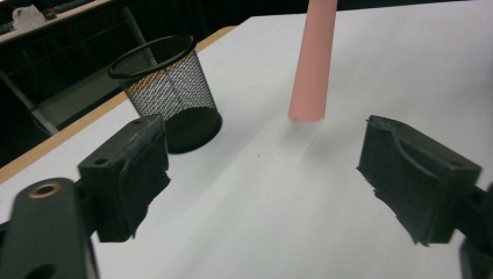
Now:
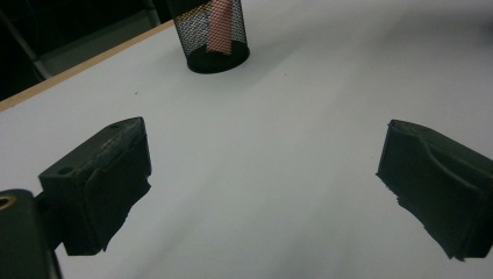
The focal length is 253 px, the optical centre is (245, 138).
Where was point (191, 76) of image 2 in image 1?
hidden
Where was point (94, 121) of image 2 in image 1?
hidden
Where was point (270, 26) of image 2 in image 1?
[248, 80]
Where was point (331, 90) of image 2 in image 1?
[313, 175]
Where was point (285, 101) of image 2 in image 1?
[260, 195]
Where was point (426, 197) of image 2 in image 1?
on the gripper
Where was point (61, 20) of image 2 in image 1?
[57, 67]
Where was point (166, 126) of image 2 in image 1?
hidden
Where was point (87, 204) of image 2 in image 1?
on the gripper
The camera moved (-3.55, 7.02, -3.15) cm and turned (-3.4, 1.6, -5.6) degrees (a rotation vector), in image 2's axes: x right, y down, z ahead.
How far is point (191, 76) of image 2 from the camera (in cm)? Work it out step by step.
In image 1: hidden, so can't triangulate
Estimated depth ≈ 31.0 cm
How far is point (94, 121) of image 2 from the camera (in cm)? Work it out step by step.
In image 1: hidden, so can't triangulate
Estimated depth ≈ 26.9 cm
